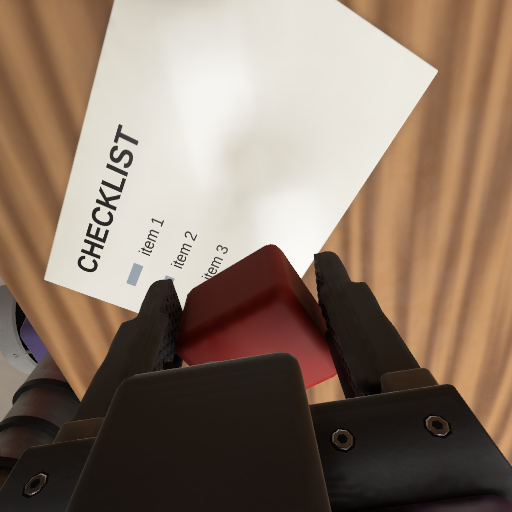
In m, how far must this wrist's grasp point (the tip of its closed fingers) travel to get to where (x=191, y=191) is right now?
0.190

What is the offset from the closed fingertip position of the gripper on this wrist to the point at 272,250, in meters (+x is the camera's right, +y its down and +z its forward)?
(0.012, -0.019, -0.011)

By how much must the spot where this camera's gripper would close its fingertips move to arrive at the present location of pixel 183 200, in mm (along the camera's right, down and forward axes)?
(-68, -72, 166)

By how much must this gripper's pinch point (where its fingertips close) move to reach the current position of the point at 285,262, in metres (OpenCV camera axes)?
(0.017, -0.014, -0.014)

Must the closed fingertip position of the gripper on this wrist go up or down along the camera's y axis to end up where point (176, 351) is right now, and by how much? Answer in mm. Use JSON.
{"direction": "down", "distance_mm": 22}

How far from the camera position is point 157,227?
335 mm

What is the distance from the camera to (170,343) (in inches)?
5.35

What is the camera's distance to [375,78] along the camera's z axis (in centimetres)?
28.0

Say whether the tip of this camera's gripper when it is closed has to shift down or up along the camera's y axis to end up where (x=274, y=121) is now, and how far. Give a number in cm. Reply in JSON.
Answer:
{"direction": "up", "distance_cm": 13.8}

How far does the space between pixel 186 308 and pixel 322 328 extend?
0.061m

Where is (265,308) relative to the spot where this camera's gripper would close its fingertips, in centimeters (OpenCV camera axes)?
(0.8, 0.3, -3.7)

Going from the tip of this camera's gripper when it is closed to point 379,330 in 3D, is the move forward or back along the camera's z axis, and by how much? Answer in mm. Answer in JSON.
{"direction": "back", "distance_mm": 60}

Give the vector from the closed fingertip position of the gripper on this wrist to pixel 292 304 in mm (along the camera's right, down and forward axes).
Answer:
(18, 2, -36)

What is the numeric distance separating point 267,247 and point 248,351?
4.8 cm

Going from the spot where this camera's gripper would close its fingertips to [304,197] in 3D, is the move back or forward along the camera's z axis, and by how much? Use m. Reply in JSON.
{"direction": "forward", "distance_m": 0.169}

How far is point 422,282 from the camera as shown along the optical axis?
0.384 m

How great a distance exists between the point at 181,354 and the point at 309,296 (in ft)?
0.209

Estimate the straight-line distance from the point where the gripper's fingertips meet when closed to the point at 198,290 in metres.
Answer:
0.024

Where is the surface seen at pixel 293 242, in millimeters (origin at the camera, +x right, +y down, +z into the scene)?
(40, -15, 349)

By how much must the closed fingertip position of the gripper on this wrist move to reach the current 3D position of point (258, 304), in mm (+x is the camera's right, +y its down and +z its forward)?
(5, 1, -37)
